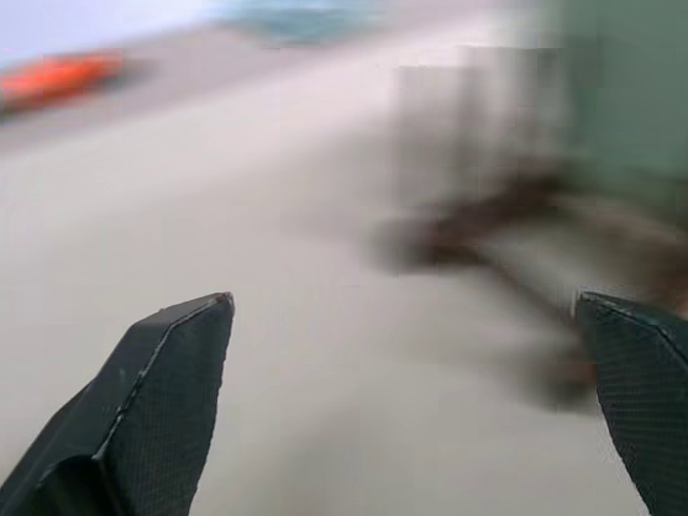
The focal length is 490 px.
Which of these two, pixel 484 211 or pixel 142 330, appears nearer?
pixel 142 330

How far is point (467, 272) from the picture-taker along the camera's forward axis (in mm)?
237

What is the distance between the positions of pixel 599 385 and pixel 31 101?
46.4 cm

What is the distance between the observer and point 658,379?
0.071 m

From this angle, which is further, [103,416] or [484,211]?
[484,211]

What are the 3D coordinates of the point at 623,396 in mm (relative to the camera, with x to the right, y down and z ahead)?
(48, 24, 81)

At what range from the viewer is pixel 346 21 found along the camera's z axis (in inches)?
20.39

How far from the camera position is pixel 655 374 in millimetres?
72

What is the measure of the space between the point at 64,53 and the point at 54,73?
0.105 meters

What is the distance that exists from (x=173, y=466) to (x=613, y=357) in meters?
0.074

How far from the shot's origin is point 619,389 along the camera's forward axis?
0.082 meters

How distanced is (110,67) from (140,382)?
1.522ft

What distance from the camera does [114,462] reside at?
5.8 centimetres

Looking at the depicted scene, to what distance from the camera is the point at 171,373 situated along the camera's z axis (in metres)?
0.072

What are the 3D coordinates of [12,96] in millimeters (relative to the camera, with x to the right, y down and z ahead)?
(-275, -134, 413)

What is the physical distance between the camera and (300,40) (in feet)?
1.680

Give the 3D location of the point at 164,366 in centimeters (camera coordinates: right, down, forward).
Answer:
(-2.6, 1.6, 7.1)

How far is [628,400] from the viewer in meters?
0.079

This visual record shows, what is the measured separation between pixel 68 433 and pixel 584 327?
8.7cm

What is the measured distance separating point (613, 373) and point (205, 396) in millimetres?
72
